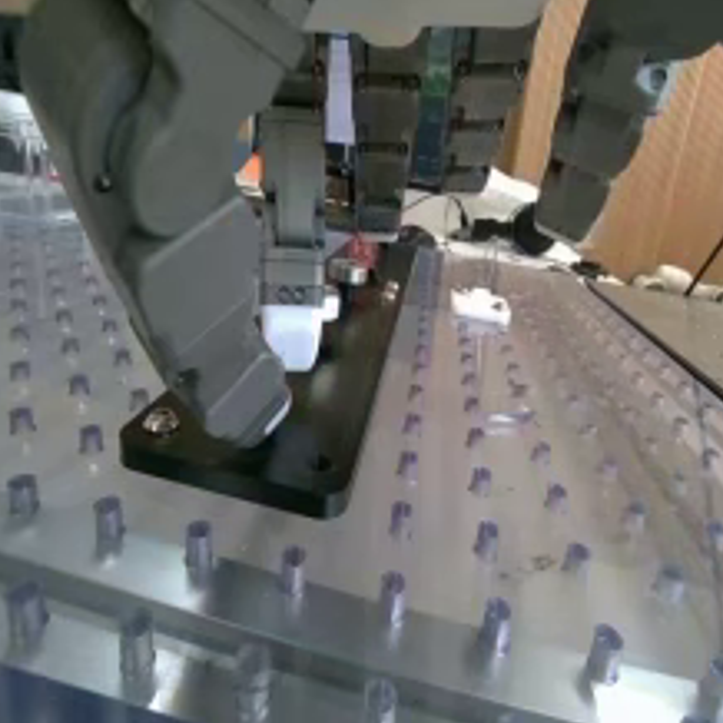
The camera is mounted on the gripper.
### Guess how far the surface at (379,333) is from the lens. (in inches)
9.2

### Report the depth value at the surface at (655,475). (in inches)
6.6

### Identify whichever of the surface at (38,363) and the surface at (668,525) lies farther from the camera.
surface at (38,363)

